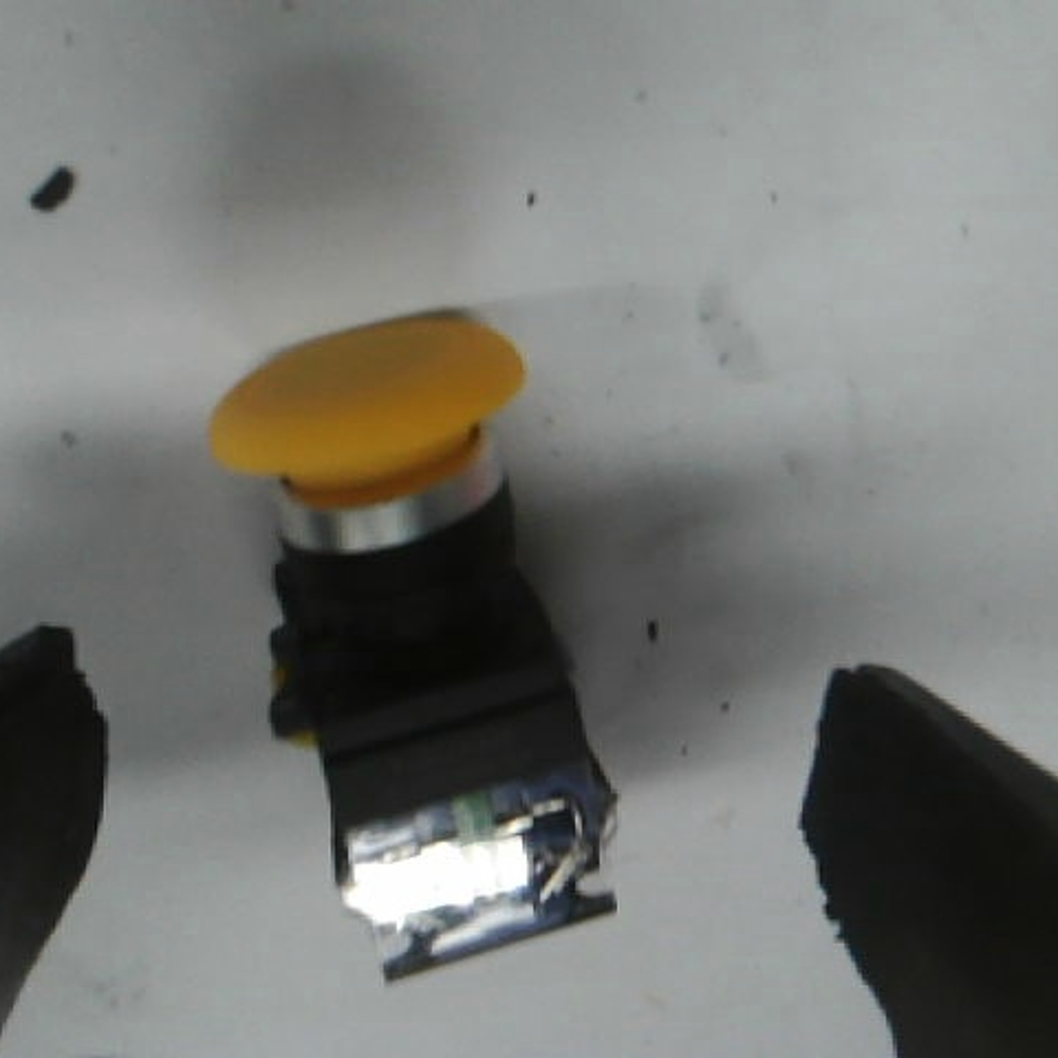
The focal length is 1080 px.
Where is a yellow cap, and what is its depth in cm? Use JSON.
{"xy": [360, 408], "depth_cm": 11.7}
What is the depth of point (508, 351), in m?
0.13
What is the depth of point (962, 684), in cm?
17.7
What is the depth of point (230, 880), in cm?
16.5
